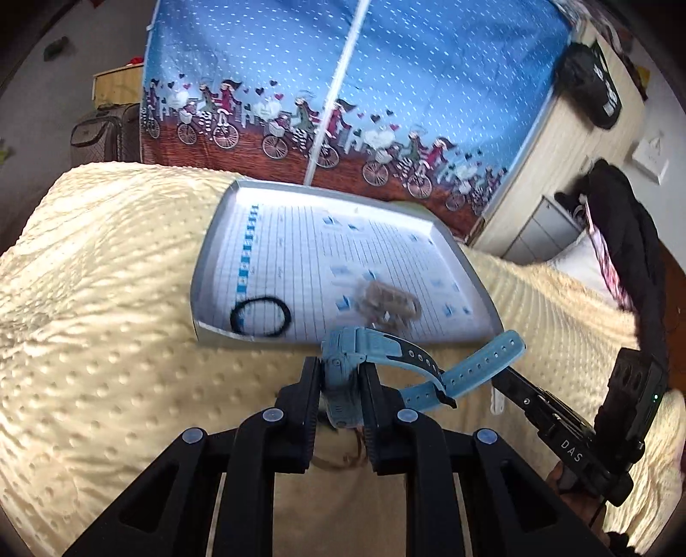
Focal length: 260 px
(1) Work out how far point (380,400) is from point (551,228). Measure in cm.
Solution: 130.0 centimetres
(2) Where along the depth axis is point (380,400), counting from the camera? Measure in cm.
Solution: 8.6 centimetres
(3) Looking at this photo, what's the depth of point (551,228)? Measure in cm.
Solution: 88.6 centimetres
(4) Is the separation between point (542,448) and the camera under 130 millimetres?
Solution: No
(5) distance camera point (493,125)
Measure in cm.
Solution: 67.4 centimetres
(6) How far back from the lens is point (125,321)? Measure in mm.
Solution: 169 millimetres
